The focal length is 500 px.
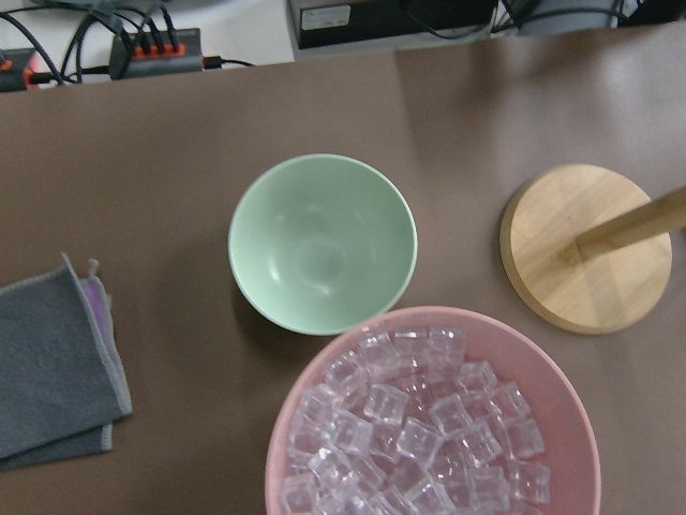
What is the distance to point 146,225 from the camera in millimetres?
416

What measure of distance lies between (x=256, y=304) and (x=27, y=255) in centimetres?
20.2

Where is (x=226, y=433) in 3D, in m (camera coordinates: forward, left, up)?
(0.379, 0.090, -0.136)

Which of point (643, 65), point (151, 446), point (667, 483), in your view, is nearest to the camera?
point (151, 446)

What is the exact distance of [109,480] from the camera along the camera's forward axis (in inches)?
14.33

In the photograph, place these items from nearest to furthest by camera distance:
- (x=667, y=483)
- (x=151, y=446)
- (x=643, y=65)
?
(x=151, y=446), (x=667, y=483), (x=643, y=65)

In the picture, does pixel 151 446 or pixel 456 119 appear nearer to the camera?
pixel 151 446

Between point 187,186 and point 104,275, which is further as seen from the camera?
point 187,186

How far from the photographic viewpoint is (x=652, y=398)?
16.24 inches

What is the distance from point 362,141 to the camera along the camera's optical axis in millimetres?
456

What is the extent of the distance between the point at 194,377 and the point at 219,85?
0.26 metres

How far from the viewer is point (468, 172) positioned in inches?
17.96

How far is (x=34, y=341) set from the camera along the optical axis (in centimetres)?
37.4

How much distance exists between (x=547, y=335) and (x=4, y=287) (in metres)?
0.45

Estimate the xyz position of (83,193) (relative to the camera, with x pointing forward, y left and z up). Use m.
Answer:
(0.419, 0.221, 0.053)

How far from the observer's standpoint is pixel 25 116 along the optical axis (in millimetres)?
434

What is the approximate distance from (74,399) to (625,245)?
1.453 ft

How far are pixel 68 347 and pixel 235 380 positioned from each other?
0.13m

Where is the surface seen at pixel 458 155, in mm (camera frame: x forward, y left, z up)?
(460, -106, 94)

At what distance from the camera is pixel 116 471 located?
0.36m

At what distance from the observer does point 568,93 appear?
0.49 metres

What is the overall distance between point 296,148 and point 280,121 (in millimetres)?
31

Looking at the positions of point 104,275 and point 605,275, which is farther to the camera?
point 605,275
